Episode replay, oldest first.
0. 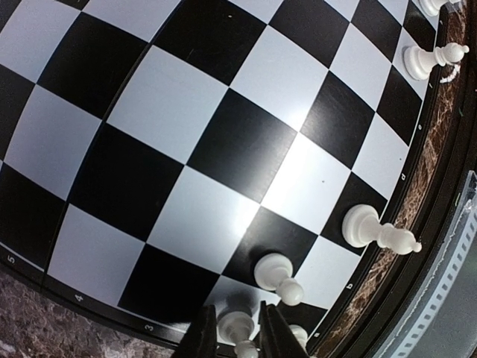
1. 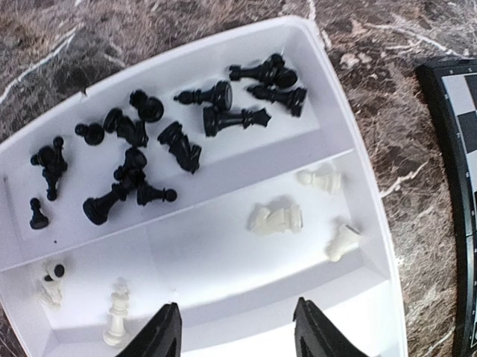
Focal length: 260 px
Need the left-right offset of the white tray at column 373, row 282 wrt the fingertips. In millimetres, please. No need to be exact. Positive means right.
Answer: +81
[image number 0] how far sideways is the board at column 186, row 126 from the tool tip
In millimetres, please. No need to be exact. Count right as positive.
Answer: -18
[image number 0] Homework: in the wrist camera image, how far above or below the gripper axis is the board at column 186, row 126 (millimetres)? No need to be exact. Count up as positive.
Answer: +69
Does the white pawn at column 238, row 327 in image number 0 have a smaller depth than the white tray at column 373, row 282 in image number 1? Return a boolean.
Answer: True
